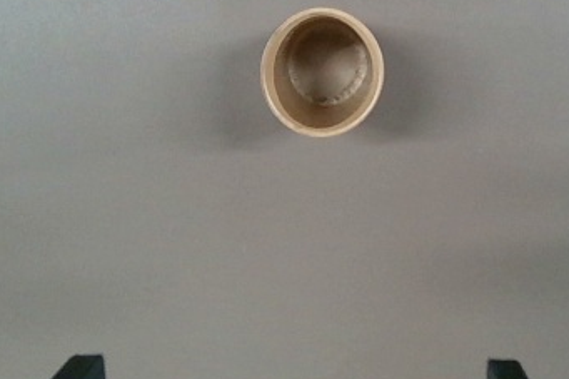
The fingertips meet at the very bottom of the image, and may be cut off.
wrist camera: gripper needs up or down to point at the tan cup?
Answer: up
